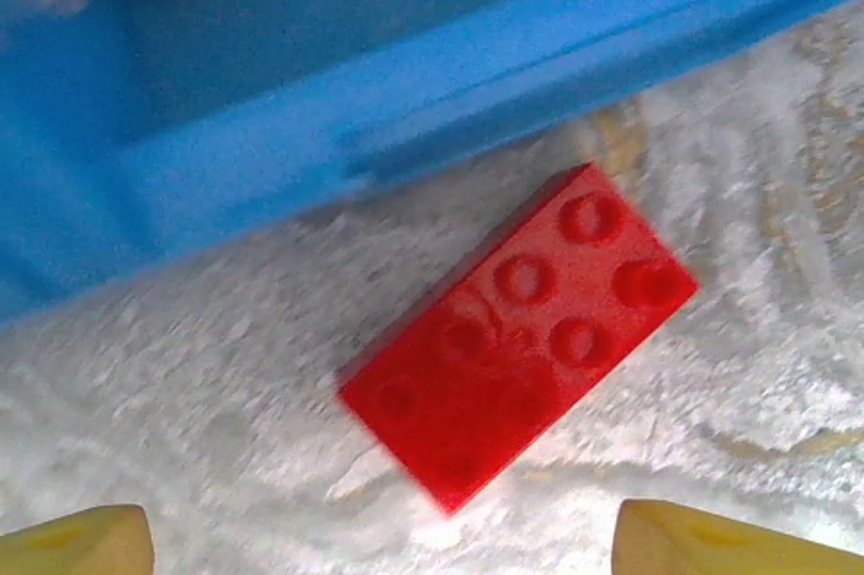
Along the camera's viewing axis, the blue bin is 6.7 cm out.
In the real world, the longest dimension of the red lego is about 6.2 cm.
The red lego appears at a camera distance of 12.7 cm.
